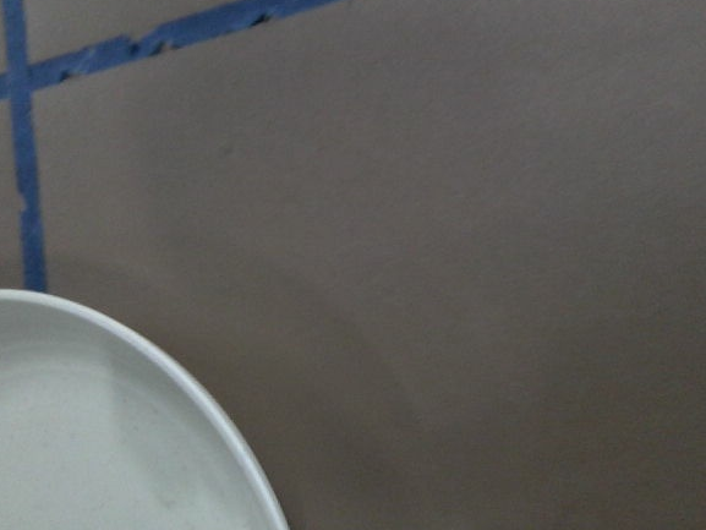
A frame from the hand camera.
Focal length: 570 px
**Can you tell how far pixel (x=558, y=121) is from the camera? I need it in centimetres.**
15.6cm

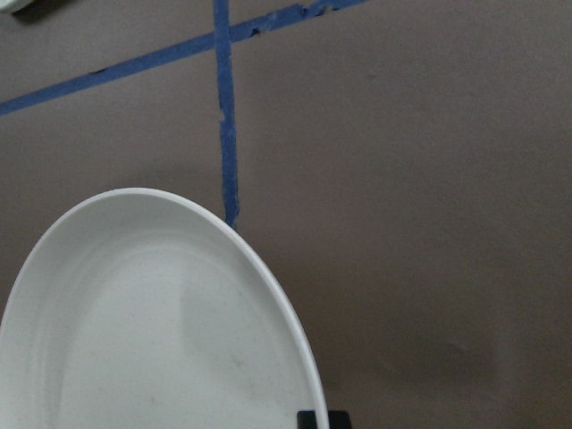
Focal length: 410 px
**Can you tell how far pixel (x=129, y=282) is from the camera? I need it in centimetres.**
22.2cm

